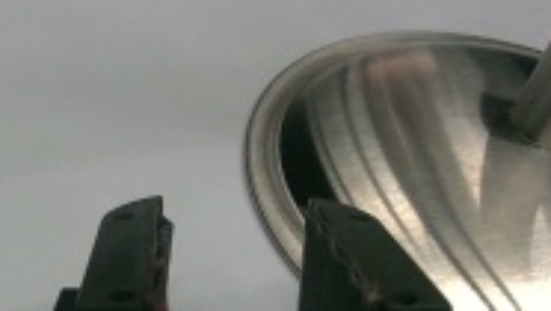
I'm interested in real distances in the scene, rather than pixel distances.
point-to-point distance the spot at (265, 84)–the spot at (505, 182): 76 millimetres
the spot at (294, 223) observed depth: 160 millimetres
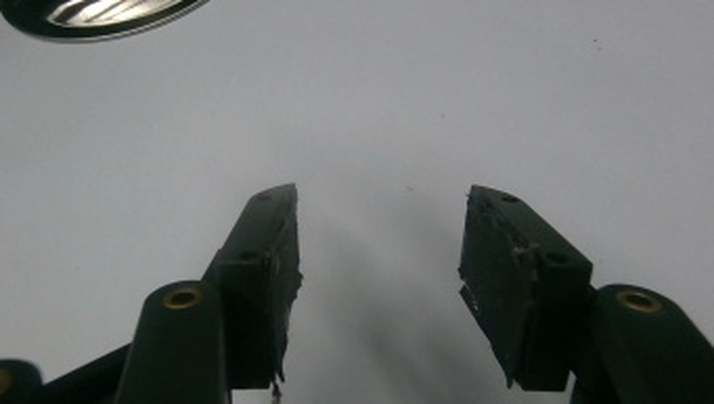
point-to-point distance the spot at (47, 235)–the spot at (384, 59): 152 millimetres
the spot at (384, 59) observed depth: 201 millimetres
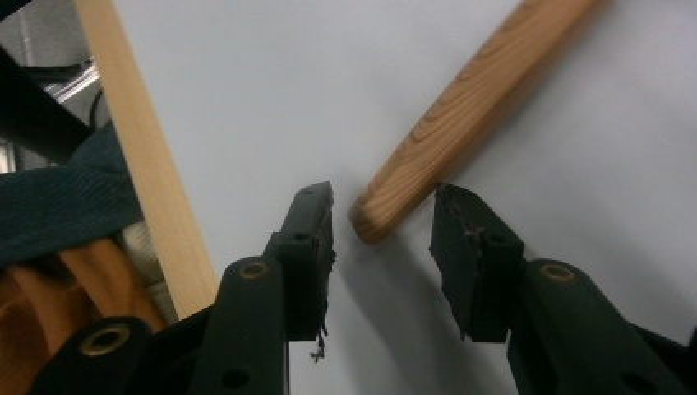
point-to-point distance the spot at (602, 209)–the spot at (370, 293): 78 millimetres
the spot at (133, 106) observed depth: 178 millimetres
